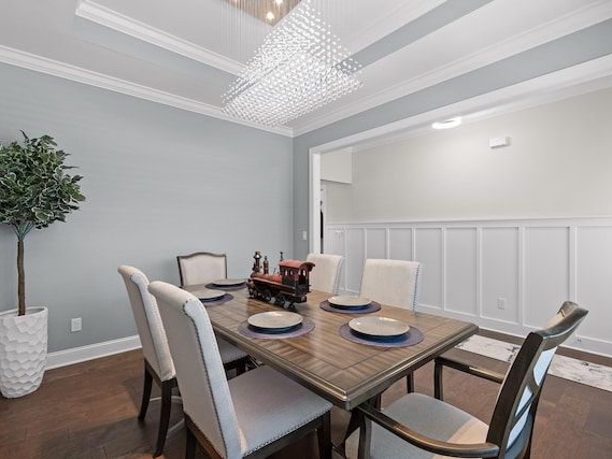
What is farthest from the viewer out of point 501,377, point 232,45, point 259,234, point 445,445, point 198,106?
point 259,234

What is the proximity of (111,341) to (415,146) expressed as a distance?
4.46 metres

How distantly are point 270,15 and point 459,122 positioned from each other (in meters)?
2.60

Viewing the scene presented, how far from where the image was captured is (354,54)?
2696 millimetres

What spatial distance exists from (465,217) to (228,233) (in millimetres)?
3058

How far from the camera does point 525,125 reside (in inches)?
133

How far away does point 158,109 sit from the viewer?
316 centimetres

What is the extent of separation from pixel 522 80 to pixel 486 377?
221cm

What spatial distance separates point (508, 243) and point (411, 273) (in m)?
2.15

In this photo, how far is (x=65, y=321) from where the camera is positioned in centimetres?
265

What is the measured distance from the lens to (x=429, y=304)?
13.5ft

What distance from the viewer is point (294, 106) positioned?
7.82 feet

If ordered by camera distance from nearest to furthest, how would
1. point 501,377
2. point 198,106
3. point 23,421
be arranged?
point 501,377
point 23,421
point 198,106

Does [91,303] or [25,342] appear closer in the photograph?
[25,342]

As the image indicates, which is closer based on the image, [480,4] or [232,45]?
[480,4]

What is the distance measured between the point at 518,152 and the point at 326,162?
8.63ft

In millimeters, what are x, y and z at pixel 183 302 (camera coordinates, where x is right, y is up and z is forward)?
(-379, -227, 919)

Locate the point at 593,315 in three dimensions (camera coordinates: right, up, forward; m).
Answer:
(2.81, -0.84, 2.90)

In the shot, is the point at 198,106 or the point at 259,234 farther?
the point at 259,234

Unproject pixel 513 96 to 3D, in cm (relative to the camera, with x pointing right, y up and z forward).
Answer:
(159, 102, 226)

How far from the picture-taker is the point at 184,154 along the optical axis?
333 cm

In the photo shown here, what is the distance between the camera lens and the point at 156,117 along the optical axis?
10.3 ft

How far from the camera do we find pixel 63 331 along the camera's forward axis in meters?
2.65
